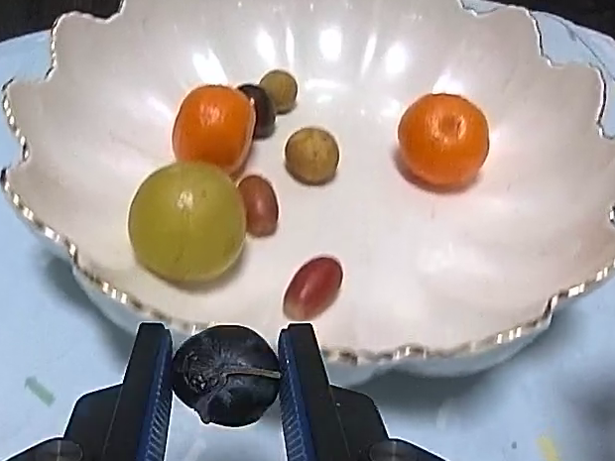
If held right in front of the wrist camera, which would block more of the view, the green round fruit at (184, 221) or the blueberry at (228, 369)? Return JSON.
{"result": "the green round fruit"}
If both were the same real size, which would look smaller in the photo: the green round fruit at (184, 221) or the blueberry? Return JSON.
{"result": "the green round fruit"}
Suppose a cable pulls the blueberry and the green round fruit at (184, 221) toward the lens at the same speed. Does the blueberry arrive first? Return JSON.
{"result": "yes"}
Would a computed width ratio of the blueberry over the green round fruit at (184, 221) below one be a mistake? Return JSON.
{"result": "no"}
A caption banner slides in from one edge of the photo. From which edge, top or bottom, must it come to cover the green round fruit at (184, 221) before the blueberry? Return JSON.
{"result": "top"}
